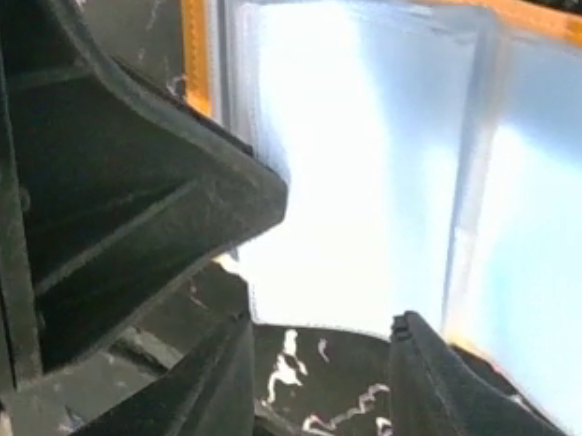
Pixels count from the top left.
Roughly how much farther back than the surface at (29, 253) is the surface at (524, 159)? -> 0.032 m.
Depth of the surface at (302, 276) from the viewer? -> 0.222 m.
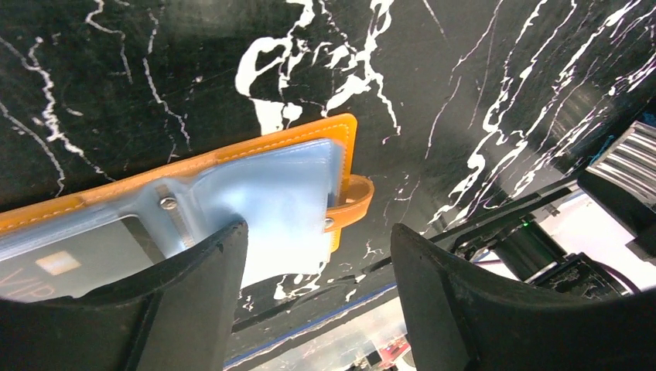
Roughly how much farther back than the surface at (589, 354) is the surface at (313, 320)? -> 0.300 m.
Depth of the surface at (49, 31) from the viewer? -> 0.073 m.
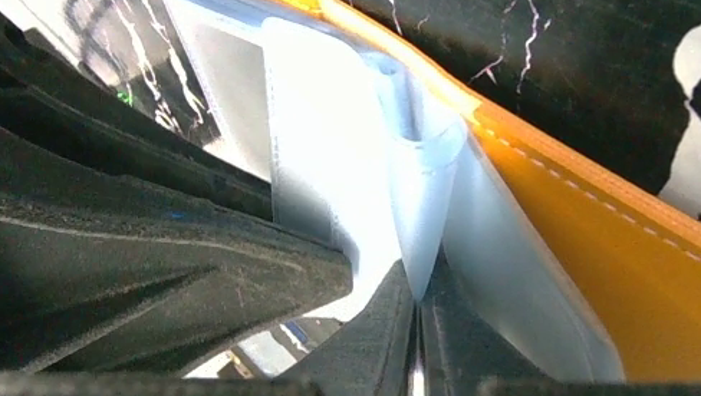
Roughly how much farther back than the surface at (609, 27) is the surface at (566, 326)? -> 0.030 m.
Depth of the surface at (591, 309) from the viewer? -> 0.105 m.
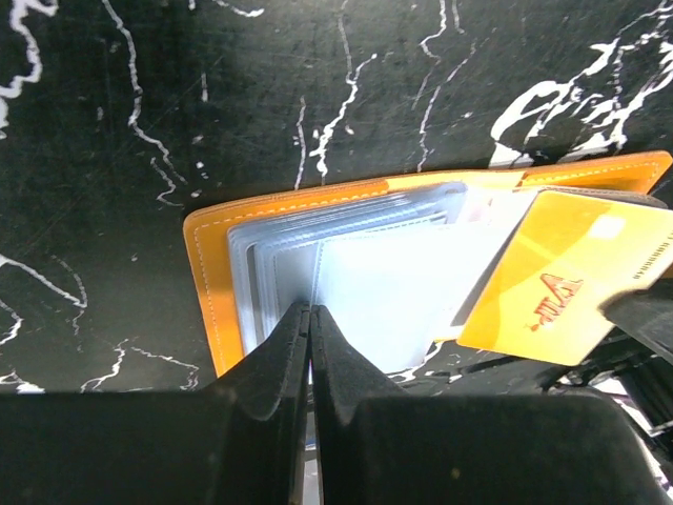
Depth of the surface at (109, 158) from the viewer? -> 0.097 m.
